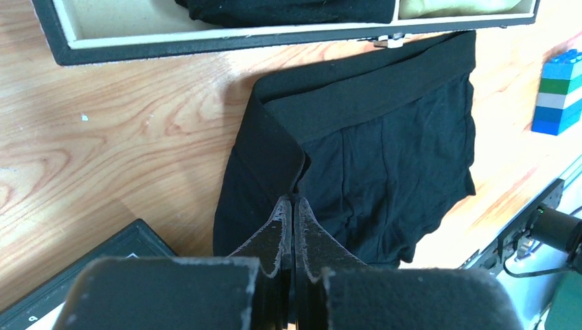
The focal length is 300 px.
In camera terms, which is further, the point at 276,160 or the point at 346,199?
the point at 346,199

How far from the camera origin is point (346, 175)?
0.827ft

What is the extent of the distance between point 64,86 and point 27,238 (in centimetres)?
8.3

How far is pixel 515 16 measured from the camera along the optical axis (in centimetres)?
23.6

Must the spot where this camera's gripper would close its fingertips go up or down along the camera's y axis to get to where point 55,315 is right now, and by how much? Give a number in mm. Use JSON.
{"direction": "down", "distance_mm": 61}

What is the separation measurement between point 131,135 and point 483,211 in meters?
0.460

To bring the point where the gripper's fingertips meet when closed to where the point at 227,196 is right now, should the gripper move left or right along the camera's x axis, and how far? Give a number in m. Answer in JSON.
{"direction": "left", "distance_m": 0.045}

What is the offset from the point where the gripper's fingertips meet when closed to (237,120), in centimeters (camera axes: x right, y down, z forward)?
(-3.7, -4.8, 4.5)

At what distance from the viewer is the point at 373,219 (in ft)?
0.922

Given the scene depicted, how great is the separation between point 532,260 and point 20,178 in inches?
31.86

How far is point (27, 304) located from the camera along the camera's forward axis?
0.146 m

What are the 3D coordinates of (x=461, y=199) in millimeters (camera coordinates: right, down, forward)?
(212, 41, 379)

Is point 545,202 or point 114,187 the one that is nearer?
point 114,187

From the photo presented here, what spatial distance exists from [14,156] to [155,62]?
0.265 feet

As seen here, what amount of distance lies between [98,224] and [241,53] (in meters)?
0.131

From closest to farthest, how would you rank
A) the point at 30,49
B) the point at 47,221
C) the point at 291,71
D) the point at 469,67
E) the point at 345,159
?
the point at 30,49
the point at 47,221
the point at 291,71
the point at 345,159
the point at 469,67

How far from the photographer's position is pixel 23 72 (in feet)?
0.440

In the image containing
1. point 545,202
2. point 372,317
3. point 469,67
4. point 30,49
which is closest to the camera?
point 372,317

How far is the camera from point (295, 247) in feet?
0.287

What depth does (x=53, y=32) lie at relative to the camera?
100 mm

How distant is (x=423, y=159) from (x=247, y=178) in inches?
7.78

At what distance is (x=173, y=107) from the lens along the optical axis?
0.172 m

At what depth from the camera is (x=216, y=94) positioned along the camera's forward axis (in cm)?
18.2

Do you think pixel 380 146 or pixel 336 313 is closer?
pixel 336 313

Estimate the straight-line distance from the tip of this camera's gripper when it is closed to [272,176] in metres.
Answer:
0.024

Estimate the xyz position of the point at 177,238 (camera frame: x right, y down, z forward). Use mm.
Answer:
(-80, 47, 199)

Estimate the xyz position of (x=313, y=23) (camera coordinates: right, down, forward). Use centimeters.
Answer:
(0.9, -7.3, 15.0)
